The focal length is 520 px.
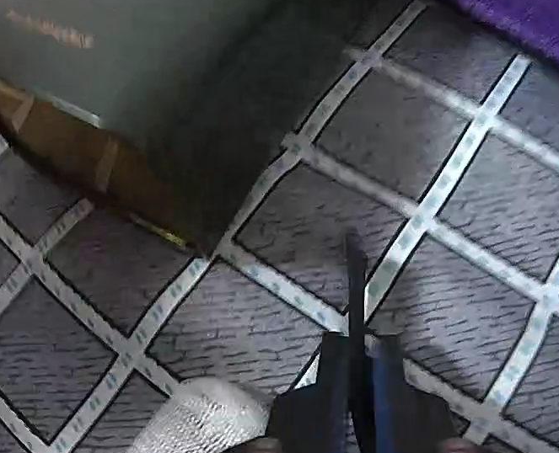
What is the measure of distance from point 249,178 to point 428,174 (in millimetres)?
51

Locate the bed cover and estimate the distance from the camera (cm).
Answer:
(55, 318), 13.8 cm

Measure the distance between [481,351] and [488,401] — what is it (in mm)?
13

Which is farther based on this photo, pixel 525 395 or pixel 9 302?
pixel 9 302

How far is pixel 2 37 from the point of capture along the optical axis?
100 millimetres

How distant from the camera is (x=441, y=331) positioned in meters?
0.128

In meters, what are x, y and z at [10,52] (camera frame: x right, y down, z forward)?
(-0.059, -0.036, 0.097)

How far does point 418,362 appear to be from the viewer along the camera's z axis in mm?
125

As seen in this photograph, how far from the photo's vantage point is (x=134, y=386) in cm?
13.0

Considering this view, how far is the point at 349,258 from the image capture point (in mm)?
137

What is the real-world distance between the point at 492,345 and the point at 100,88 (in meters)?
0.110

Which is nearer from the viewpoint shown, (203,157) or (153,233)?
(203,157)

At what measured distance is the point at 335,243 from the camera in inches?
5.50

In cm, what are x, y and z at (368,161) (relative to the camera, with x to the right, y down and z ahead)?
(2.6, -1.9, 14.9)

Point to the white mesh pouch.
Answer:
(190, 428)

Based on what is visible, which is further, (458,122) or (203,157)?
(458,122)

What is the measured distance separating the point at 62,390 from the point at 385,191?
0.107m

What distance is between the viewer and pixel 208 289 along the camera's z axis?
0.452 ft

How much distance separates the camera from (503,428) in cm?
11.6
